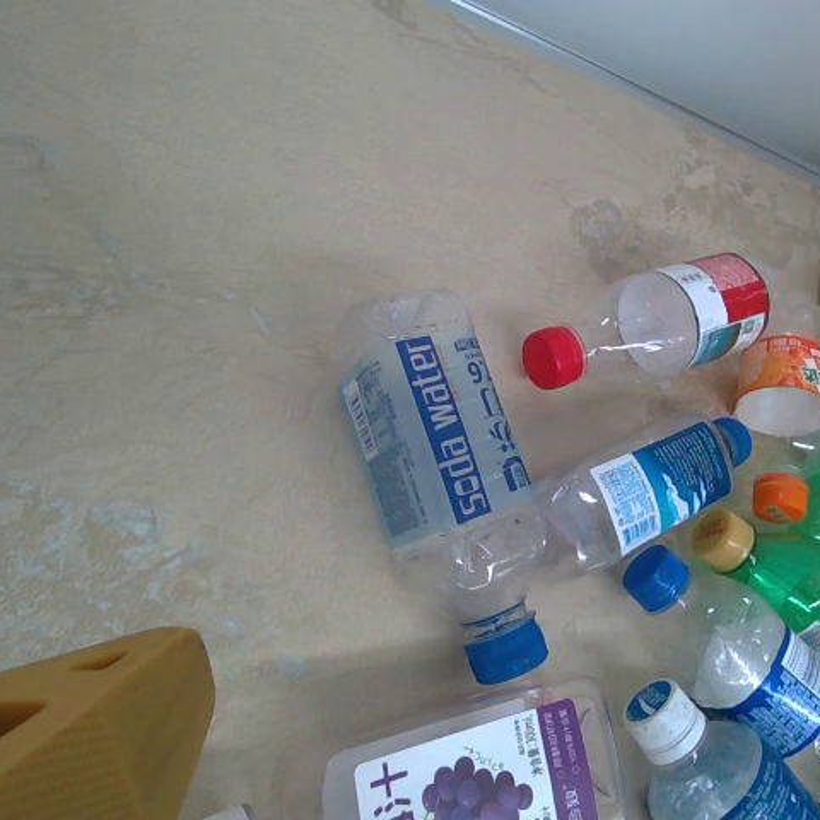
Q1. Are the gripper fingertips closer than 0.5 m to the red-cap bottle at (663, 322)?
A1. Yes.

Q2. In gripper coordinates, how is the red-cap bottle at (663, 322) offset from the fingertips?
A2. Right 0.080 m, down 0.045 m, forward 0.274 m.

